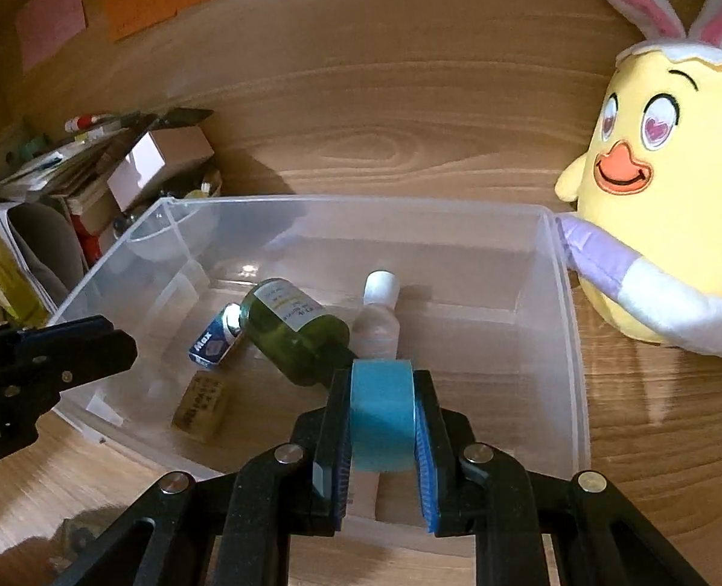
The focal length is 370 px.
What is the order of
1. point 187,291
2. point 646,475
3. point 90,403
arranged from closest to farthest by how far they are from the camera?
point 646,475
point 90,403
point 187,291

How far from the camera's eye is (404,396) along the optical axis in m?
0.100

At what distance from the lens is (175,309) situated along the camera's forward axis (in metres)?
0.255

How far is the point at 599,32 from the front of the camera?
17.1 cm

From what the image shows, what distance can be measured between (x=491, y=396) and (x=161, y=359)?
216 millimetres

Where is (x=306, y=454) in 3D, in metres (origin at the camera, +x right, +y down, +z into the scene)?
(-0.012, 0.036, 0.077)

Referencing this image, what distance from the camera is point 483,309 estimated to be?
227 mm

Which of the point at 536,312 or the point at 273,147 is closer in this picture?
the point at 536,312

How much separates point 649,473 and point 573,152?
0.233 meters

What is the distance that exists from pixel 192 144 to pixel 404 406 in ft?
0.953

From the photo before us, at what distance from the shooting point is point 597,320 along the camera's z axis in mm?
206

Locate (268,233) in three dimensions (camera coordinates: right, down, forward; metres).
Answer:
(-0.060, -0.038, 0.233)

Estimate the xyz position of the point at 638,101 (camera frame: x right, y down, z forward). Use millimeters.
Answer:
(136, -95, 128)

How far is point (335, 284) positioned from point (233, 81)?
0.193 metres

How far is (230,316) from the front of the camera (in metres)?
0.237

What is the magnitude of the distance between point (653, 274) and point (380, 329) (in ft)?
0.462

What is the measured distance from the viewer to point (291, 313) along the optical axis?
186 millimetres

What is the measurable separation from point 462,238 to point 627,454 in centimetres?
15.0

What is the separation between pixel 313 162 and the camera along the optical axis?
0.998 feet

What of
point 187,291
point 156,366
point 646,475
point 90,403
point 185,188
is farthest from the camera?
point 185,188

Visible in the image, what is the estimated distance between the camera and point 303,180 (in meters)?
0.317

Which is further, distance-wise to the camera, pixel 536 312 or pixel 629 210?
pixel 536 312

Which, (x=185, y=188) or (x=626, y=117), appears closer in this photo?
(x=626, y=117)
